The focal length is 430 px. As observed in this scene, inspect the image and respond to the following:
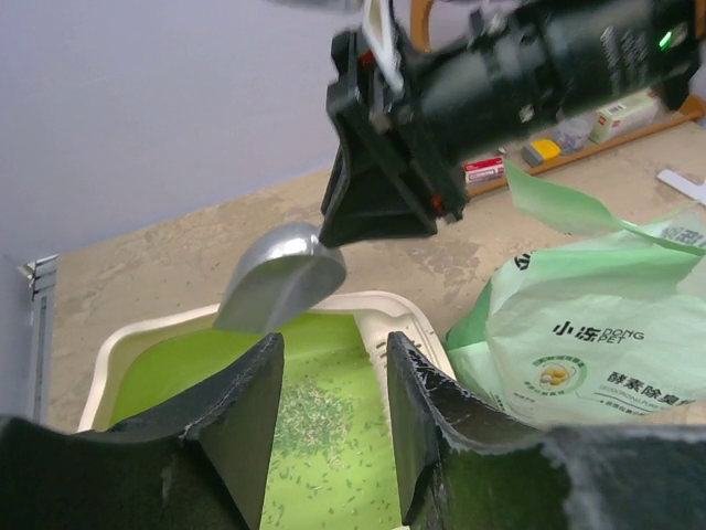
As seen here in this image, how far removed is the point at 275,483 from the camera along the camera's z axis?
1.524 feet

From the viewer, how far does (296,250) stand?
0.302 m

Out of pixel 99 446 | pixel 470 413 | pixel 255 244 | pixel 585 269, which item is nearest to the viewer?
pixel 99 446

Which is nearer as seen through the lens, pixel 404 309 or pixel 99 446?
pixel 99 446

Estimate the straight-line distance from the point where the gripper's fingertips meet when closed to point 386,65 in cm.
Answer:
11.3

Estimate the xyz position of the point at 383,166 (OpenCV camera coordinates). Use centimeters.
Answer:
(1.2, -4.9, 20.6)

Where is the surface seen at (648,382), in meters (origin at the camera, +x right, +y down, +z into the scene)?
(0.222, 0.087, 0.325)

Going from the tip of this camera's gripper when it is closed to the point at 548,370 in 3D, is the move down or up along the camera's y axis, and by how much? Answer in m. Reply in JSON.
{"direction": "down", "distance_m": 0.055}

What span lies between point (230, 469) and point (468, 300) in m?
0.532

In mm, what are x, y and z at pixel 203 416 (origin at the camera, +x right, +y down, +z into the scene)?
(-28, 27, 77)

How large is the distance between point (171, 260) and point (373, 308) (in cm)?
37.3

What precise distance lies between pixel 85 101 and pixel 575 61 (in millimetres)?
609

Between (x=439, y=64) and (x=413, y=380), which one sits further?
(x=439, y=64)

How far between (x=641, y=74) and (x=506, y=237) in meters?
0.477

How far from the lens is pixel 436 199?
0.230 m

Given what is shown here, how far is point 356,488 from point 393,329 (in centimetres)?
17.3

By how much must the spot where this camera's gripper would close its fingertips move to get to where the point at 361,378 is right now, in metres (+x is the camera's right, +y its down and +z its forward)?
(0.012, 0.109, 0.377)

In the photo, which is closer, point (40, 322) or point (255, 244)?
point (255, 244)

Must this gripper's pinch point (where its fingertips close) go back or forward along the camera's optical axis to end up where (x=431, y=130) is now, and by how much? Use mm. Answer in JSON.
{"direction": "forward", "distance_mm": 52}

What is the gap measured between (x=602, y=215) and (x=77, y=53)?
60.7 centimetres

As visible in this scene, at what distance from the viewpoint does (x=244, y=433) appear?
91mm

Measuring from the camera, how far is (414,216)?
246 millimetres

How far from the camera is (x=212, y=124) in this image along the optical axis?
646 millimetres

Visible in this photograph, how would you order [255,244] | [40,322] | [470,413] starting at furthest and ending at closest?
[40,322] → [255,244] → [470,413]

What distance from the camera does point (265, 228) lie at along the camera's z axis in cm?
69.3

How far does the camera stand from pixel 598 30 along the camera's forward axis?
0.549 ft

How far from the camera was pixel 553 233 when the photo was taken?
0.636m
